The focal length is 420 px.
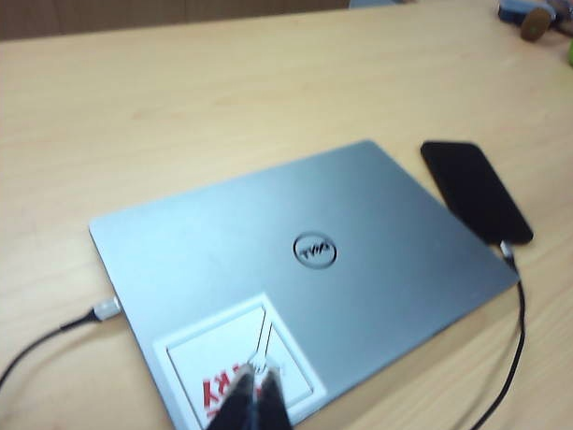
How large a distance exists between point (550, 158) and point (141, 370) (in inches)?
22.32

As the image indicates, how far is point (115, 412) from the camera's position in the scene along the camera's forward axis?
28.5 cm

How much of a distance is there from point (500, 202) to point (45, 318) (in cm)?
46.0

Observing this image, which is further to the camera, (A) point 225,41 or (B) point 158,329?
(A) point 225,41

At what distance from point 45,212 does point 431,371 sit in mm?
361

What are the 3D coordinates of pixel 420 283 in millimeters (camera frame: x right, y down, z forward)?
(117, 60, 370)

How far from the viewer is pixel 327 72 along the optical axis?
0.650 meters

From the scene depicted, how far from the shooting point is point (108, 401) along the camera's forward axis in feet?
0.950

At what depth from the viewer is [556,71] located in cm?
77.9

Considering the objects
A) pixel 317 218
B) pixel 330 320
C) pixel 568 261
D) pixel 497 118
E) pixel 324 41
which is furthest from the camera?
pixel 324 41

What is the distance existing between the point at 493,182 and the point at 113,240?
419mm

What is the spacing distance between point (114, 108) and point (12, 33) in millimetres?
1490

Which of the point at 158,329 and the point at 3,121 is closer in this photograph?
the point at 158,329

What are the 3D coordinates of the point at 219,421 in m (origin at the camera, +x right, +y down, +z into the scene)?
(-0.013, 0.039, 0.081)

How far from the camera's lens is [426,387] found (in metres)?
0.326

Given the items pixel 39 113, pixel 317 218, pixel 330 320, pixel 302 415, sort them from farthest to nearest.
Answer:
pixel 39 113
pixel 317 218
pixel 330 320
pixel 302 415

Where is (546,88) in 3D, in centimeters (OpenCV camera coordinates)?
(44.8, -21.8, 72.3)

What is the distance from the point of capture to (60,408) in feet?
0.929

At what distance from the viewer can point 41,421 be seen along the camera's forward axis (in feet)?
0.905

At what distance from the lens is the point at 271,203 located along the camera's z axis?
411mm

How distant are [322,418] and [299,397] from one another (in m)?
0.029

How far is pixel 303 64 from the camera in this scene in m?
0.656

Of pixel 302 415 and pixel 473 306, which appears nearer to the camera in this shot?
pixel 302 415
